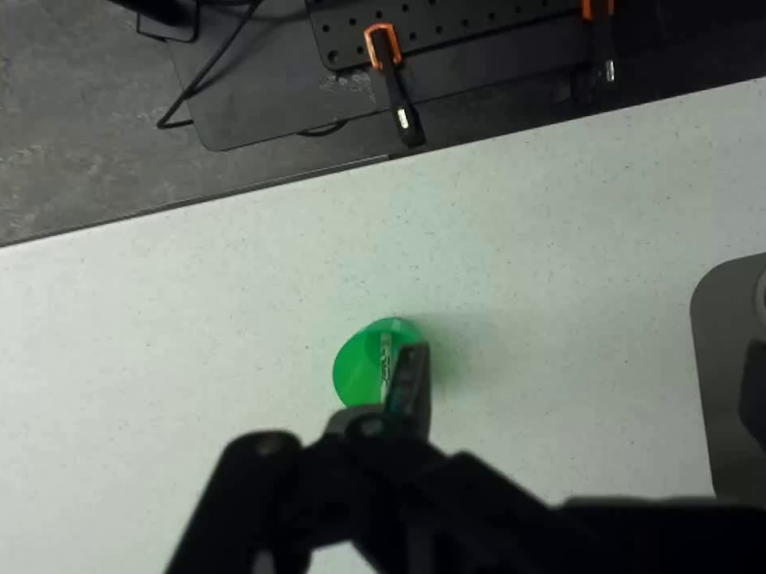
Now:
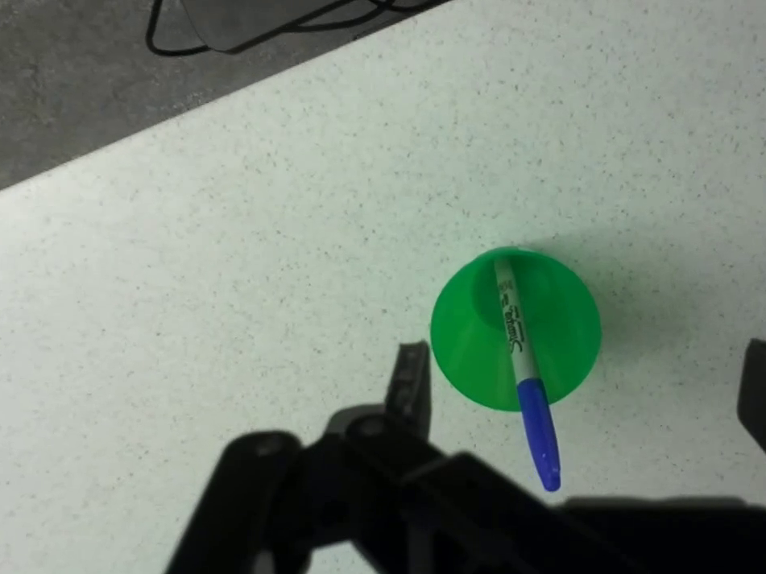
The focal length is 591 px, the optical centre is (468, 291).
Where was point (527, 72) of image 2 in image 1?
[414, 214]
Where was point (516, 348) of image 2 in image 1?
[384, 383]
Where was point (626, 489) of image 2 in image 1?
hidden
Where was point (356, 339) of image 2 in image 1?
[286, 363]
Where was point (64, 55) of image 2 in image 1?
[38, 54]
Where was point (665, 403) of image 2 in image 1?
[481, 424]
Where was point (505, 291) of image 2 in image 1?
[384, 346]
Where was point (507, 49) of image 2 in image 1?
[403, 198]
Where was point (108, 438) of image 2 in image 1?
[98, 412]
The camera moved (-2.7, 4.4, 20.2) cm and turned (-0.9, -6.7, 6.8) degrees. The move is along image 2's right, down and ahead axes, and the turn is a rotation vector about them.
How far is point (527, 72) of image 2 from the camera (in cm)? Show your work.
Same point in image 1: (414, 214)
Lens distortion: small
Without the rotation = (414, 214) rotated by (0.9, 6.7, -6.8) degrees = (474, 208)
Parallax in y = 208 − 72 = 136 px
Pixels from centre = 208 − 291 = -83 px
Depth = (focal length × move down − pixels from centre × move ahead) / parallax = (591 × 4.4 − (-83) × 20.2) / 136 = (2600.4 − (-1676.6)) / 136 = 4277 / 136 = 31.4 cm
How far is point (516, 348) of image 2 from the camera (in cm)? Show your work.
Same point in image 1: (384, 383)
Lens distortion: small
Without the rotation = (384, 383) rotated by (0.9, 6.7, -6.8) degrees = (464, 378)
Parallax in x = 464 − 516 = -52 px
Pixels from centre = 464 − 468 = -4 px
Depth = (focal length × move right − pixels from centre × move ahead) / parallax = (591 × (-2.7) − (-4) × 20.2) / (-52) = (-1595.7 − (-80.8)) / (-52) = -1514.9 / (-52) = 29.1 cm
